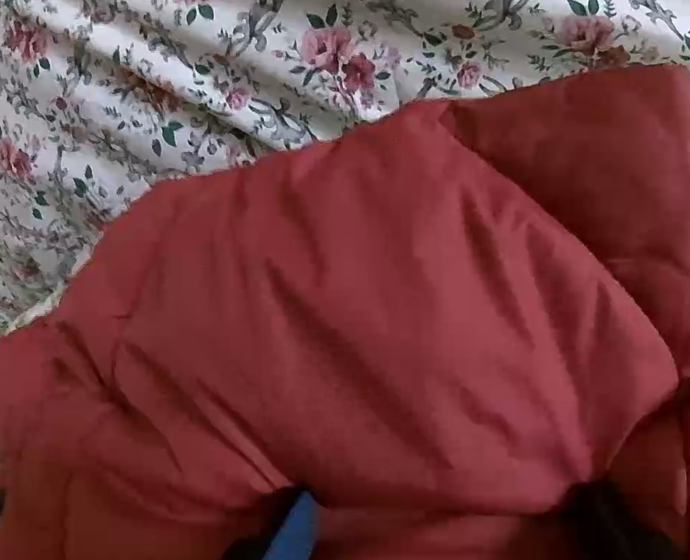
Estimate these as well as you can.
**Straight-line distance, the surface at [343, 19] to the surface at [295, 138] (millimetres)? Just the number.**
86

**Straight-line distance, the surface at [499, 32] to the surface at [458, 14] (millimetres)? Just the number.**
24

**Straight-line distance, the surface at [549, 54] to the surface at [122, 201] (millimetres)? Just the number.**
317

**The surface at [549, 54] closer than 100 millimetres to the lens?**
nope

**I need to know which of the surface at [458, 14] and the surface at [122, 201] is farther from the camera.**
surface at [122, 201]

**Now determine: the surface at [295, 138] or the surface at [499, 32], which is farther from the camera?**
surface at [295, 138]

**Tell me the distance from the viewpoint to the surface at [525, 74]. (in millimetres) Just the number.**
235

